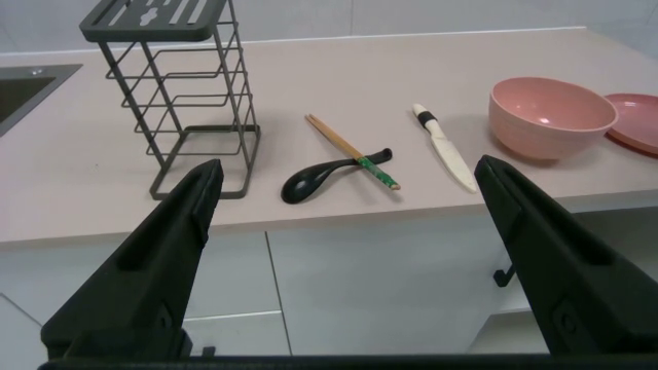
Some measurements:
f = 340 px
**Is point (190, 188) or point (444, 81) the nearer one?**
point (190, 188)

**From the camera's point of view, is point (477, 283) more than 15 inches away? Reply YES or NO.**
YES

**Hey, which is nearer the camera, point (238, 333) or point (243, 288)?**
point (243, 288)

**Estimate depth: point (81, 316).**
~2.7 inches

**What is the distance between the camera and point (324, 310)?**
~21.9 inches

**Estimate the true distance between point (444, 81) and point (477, 283).**
~14.8 inches

